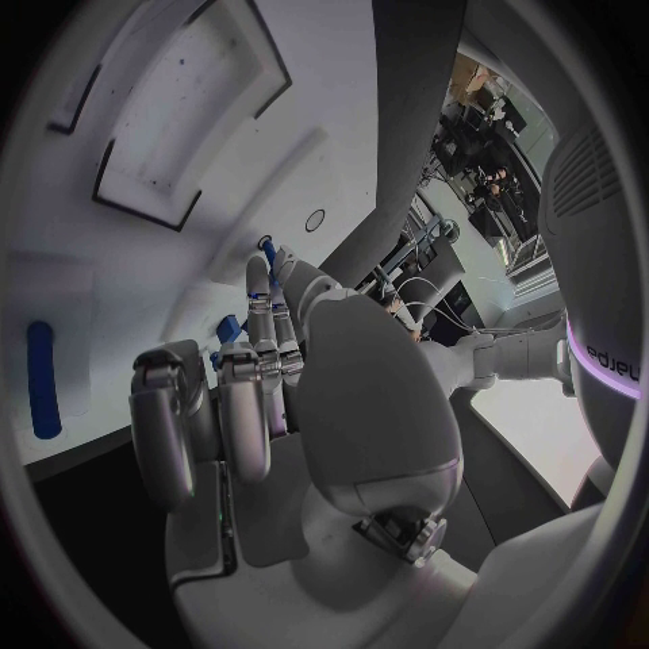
Q1. Which has the larger depth value, pixel (208, 352) or pixel (295, 212)?
A1. Pixel (208, 352) is the farther one.

Q2. Which has the larger depth value, pixel (350, 162) or pixel (457, 273)?
A2. Pixel (457, 273) is the farther one.

Q3. Which has the larger depth value, pixel (471, 241) or pixel (252, 267)?
A3. Pixel (471, 241) is the farther one.

Q4. What's the camera depth reading for pixel (331, 188), in cm?
A4. About 14.1 centimetres from the camera.

Q5. If you measured straight from pixel (457, 273) to pixel (331, 188) with a ruler, what would you get, in cm?
A5. Estimated: 163.1 centimetres.

Q6. Please compute the straight-line distance between pixel (471, 241) and pixel (350, 162). (in cm)
A6. About 326.4 centimetres, straight-line.

